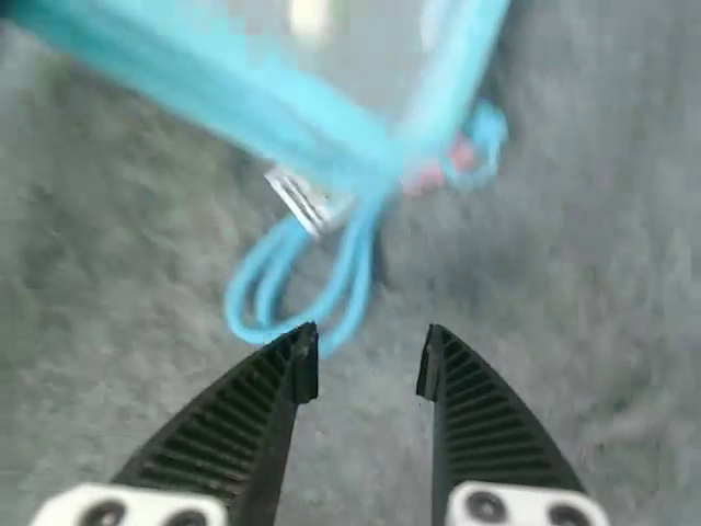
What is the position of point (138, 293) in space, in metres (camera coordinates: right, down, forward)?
(-0.088, 0.012, 0.196)

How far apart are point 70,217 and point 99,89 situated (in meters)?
0.050

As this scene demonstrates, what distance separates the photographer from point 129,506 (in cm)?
7.1

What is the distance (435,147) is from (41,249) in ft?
0.520

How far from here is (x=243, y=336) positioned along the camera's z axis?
0.199 metres

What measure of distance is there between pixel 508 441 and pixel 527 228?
0.127 meters

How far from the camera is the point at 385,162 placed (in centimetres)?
19.0

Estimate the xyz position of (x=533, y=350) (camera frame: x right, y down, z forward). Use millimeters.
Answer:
(73, 36, 208)

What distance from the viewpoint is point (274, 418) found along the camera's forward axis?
0.096 metres

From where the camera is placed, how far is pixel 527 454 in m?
0.088

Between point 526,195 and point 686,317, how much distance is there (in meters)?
0.086

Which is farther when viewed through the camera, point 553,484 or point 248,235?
point 248,235

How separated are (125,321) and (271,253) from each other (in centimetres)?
6.4

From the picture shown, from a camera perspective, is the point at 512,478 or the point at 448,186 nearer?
the point at 512,478

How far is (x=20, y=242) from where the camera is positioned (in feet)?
0.627

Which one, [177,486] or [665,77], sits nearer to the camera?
[177,486]

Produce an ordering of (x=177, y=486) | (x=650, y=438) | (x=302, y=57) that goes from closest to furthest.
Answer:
(x=177, y=486) < (x=302, y=57) < (x=650, y=438)

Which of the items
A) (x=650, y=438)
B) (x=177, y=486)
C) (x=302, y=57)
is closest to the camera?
(x=177, y=486)

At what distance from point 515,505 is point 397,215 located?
0.137 meters

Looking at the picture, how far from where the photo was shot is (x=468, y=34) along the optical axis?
0.192 metres

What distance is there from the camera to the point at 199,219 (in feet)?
0.636

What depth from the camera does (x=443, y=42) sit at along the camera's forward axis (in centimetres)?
19.3

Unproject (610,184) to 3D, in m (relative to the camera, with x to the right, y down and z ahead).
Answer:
(0.102, -0.032, 0.202)
